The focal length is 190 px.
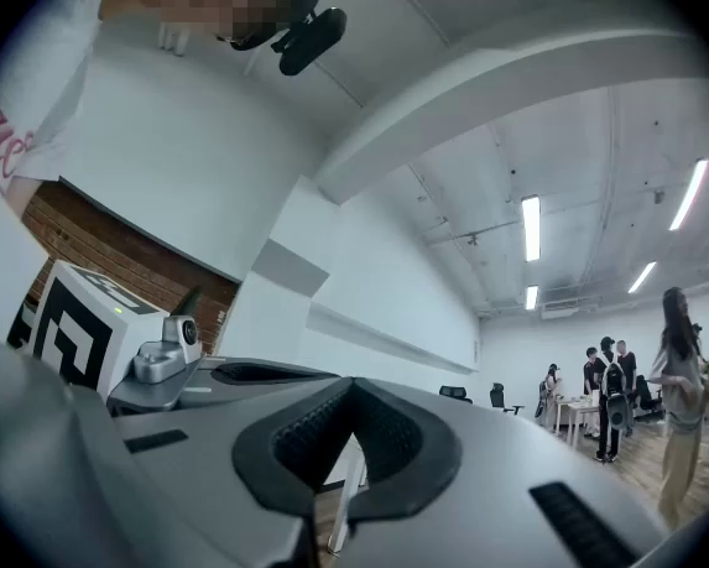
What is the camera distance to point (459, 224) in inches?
98.39

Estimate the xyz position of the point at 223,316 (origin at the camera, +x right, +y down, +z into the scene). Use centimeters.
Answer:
(-73.6, 17.6, 92.3)

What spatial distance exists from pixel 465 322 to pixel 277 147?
170.70 inches

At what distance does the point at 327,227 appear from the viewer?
1.145 metres

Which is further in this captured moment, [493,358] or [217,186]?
[493,358]

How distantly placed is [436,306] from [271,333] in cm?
230.9

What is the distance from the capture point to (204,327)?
0.844 m

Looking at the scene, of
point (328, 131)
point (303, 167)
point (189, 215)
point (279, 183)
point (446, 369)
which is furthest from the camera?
point (446, 369)

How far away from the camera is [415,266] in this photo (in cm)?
231.1

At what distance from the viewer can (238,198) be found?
0.960 metres

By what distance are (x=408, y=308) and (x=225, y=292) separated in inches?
67.89

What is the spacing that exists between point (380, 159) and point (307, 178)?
0.479 metres

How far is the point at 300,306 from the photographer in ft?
3.582

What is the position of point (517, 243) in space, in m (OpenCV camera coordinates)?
(2.723, -0.703, 2.499)

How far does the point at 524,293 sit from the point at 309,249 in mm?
4998

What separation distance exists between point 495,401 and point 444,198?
3.577 m

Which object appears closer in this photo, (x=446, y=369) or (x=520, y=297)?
(x=446, y=369)

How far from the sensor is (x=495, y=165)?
1609 millimetres

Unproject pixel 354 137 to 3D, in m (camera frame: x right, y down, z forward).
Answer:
(-0.005, -0.967, 1.064)

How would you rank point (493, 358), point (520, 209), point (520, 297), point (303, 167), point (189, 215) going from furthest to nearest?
point (493, 358) → point (520, 297) → point (520, 209) → point (303, 167) → point (189, 215)

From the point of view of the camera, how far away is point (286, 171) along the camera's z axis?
1.218 metres

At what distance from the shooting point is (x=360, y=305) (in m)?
1.491

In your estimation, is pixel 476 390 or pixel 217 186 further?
pixel 476 390
